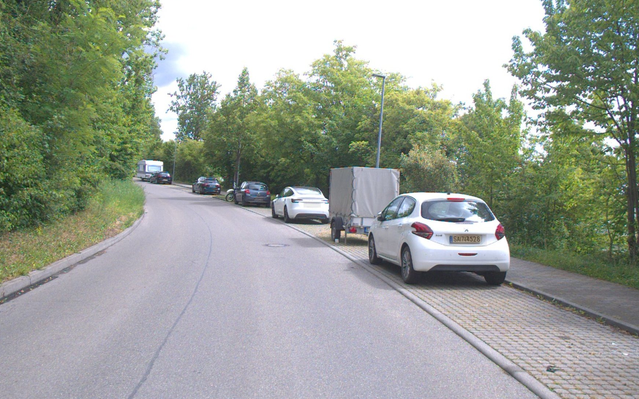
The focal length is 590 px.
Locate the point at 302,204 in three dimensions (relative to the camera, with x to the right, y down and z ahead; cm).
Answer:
(-68, 18, 2375)

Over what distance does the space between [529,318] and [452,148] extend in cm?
1890

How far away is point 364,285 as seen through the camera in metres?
9.71

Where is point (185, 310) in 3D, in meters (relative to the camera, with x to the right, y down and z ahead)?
(-1.72, 1.37, 7.64)

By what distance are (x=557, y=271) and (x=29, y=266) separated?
949cm

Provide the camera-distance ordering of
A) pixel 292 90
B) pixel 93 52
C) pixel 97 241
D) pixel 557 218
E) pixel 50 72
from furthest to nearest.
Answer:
pixel 292 90, pixel 557 218, pixel 97 241, pixel 50 72, pixel 93 52

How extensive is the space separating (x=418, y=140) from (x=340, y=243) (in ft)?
33.3

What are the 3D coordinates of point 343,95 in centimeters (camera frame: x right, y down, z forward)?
(145, -602, 3593)

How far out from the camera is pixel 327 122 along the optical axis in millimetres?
35245

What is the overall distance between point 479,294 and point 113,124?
578 inches

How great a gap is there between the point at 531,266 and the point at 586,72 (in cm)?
384

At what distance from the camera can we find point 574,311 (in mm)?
7761

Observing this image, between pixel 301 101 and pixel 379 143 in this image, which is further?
pixel 301 101

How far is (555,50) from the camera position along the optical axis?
11.1 meters

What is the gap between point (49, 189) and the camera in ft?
39.1

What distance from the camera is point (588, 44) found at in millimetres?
13378

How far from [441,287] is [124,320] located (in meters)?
4.92

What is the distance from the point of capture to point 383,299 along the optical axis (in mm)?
8539

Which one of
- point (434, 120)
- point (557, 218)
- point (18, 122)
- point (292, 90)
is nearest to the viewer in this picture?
point (18, 122)

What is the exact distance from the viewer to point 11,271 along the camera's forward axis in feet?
29.6

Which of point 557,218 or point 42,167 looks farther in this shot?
point 557,218

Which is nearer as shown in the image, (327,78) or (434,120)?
(434,120)

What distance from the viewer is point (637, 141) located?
467 inches
